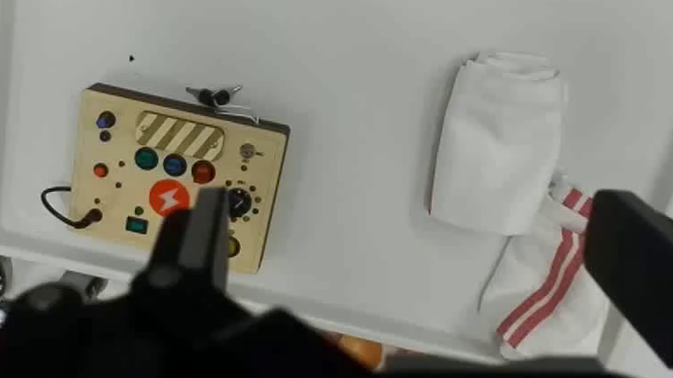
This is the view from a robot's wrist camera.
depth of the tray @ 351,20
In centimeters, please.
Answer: 59 cm.
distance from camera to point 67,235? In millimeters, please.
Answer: 674 mm.
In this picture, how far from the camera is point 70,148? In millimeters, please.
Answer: 641 mm.
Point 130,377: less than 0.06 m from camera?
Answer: No.
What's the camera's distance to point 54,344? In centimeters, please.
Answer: 9 cm.
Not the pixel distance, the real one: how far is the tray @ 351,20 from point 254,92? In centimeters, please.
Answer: 11 cm.
